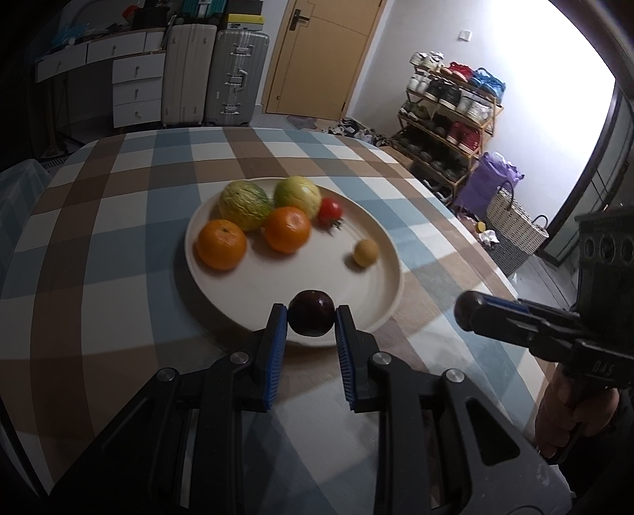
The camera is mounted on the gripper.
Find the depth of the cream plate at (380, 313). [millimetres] 207 mm.
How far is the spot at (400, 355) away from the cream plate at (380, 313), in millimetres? 50 mm.
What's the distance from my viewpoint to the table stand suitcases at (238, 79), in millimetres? 1482 mm.
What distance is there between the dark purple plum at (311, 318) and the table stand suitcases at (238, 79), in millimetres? 1983 mm.
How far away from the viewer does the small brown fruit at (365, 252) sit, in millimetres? 258 mm.
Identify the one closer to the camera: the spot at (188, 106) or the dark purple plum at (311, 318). The dark purple plum at (311, 318).
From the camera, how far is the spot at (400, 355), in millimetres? 206 mm.
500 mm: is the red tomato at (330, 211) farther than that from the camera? Nope.
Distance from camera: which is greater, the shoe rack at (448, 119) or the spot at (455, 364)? The shoe rack at (448, 119).
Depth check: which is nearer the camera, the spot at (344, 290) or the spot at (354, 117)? The spot at (344, 290).
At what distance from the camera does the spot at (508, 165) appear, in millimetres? 1101 mm.
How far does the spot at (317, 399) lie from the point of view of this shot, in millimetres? 161 mm.
